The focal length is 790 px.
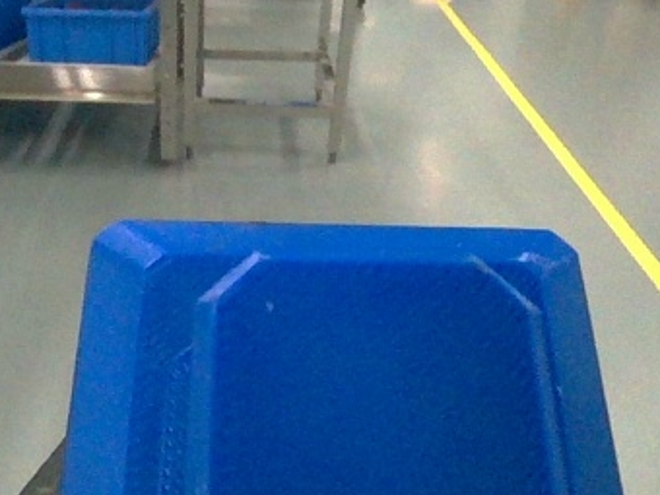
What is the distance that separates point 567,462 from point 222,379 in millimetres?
29

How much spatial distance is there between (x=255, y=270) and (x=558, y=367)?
1.05 inches

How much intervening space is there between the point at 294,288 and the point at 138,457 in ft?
0.06

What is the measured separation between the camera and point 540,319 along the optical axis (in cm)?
6.9

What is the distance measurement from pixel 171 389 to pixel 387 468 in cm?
1.9

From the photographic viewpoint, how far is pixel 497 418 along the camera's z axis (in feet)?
0.22

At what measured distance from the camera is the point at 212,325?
6.4cm

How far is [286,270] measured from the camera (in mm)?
66

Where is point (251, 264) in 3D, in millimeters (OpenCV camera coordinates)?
(-7, 1, 66)

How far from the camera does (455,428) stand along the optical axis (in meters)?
0.07

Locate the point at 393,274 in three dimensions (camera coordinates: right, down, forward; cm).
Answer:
(0.5, 0.2, 6.7)

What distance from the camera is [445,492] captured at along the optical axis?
0.219 feet

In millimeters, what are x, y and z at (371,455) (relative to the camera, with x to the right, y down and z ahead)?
(3, 17, 66)

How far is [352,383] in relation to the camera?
67 millimetres

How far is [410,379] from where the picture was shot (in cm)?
6.8

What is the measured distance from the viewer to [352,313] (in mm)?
67
